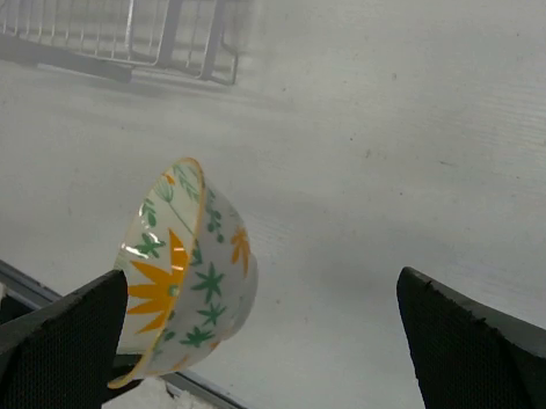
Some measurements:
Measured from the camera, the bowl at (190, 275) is 190 millimetres away.
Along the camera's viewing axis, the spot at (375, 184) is 378 millimetres out.
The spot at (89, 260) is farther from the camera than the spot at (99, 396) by 440 millimetres.
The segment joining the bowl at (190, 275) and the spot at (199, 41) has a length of 335 millimetres.
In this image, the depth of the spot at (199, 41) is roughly 460 millimetres.
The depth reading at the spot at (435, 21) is 350 millimetres.
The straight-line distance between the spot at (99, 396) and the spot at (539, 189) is 313 millimetres.
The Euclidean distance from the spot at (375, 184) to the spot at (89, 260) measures 371 millimetres.
